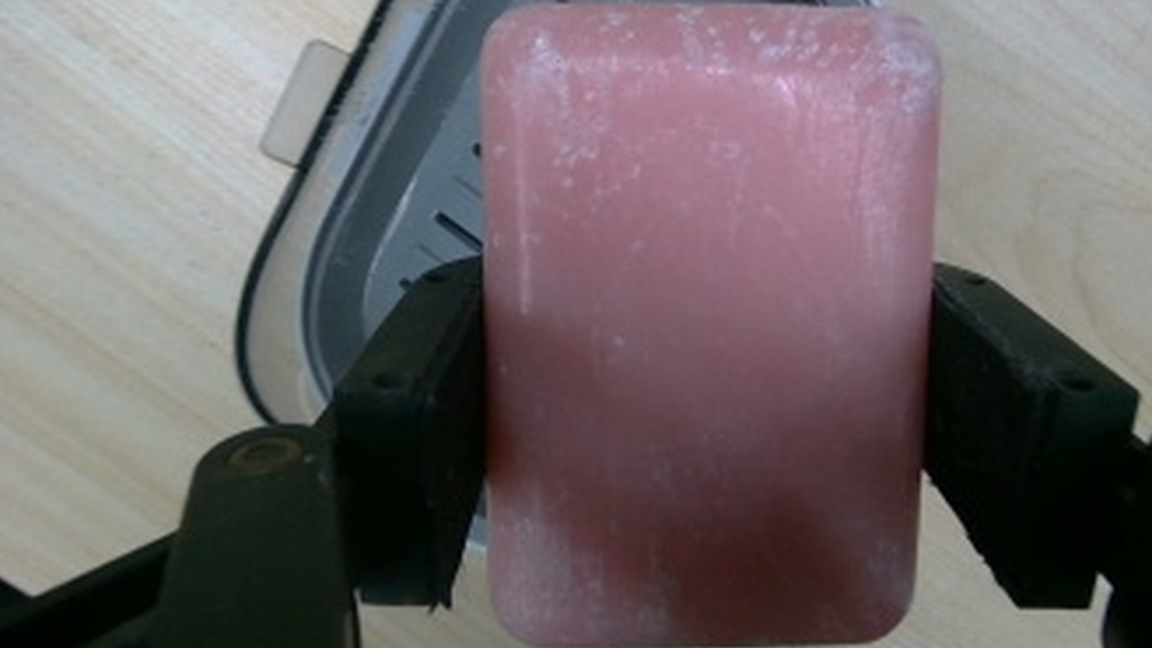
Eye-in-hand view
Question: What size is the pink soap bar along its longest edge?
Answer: About 0.067 m

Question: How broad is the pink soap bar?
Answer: About 0.046 m

